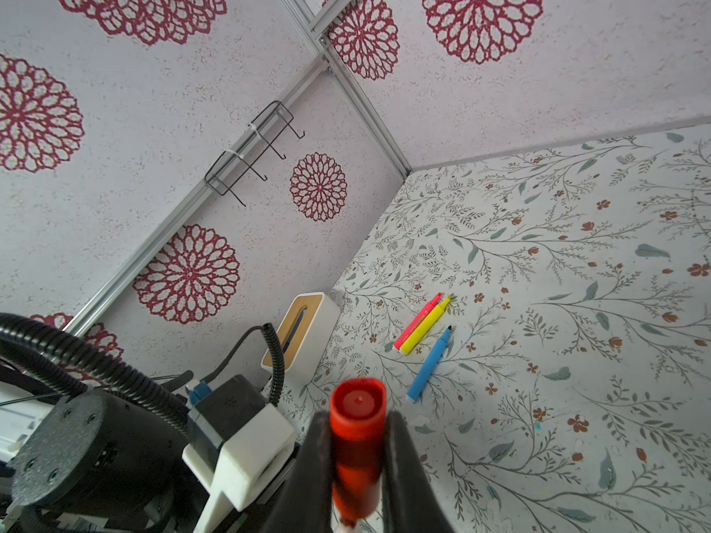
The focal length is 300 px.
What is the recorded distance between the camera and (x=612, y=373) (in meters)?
0.310

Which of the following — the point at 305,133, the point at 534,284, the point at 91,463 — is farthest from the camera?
the point at 305,133

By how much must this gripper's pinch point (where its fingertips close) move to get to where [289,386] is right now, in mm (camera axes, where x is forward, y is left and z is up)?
(555, 142, -194)

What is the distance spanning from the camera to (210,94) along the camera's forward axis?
637 millimetres

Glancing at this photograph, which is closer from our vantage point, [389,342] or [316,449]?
[316,449]

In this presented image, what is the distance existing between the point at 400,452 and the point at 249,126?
0.739 meters

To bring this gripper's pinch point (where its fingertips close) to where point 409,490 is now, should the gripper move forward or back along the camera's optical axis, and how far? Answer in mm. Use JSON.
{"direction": "back", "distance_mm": 35}

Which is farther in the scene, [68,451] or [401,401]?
[401,401]

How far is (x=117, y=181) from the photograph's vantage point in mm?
575

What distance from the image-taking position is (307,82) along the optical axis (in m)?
0.720

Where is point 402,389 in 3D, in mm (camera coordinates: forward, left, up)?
(464, -73, -178)

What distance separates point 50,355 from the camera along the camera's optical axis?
12.6 cm

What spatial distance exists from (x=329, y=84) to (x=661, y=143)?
683 mm

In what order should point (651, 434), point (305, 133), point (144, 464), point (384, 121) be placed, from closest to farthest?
point (144, 464)
point (651, 434)
point (305, 133)
point (384, 121)

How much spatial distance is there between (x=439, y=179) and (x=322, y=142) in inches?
12.56

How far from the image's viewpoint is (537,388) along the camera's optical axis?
1.141ft

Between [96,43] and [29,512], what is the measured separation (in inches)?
27.14

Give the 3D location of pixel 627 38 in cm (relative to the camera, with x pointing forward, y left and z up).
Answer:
(41.4, -38.9, 30.6)

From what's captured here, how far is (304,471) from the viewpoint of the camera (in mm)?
66

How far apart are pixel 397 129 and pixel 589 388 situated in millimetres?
721

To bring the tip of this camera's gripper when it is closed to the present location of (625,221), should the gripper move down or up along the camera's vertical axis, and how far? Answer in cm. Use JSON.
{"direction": "up", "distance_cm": 10.5}

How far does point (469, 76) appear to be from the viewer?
592 mm

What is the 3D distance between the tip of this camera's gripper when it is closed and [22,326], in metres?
0.144

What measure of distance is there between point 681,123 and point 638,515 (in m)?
0.478

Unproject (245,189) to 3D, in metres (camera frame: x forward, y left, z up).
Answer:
(0.701, 0.260, 0.171)

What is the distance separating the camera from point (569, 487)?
0.284m
